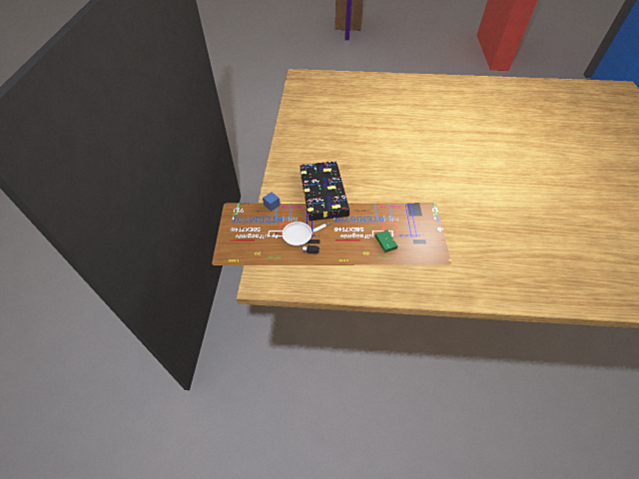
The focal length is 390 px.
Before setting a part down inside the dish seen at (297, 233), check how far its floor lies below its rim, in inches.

0.4 inches

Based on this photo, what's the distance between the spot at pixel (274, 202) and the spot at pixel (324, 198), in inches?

5.6 inches

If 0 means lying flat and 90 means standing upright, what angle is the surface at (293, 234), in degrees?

0°

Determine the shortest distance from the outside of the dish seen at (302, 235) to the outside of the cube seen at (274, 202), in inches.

3.0 inches

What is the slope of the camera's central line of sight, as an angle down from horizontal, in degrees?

52°

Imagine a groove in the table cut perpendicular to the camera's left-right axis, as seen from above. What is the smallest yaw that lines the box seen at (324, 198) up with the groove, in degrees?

9°

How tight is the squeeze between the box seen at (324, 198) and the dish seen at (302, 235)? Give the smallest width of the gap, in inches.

0.8 inches

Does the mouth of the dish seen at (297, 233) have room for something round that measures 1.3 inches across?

Yep

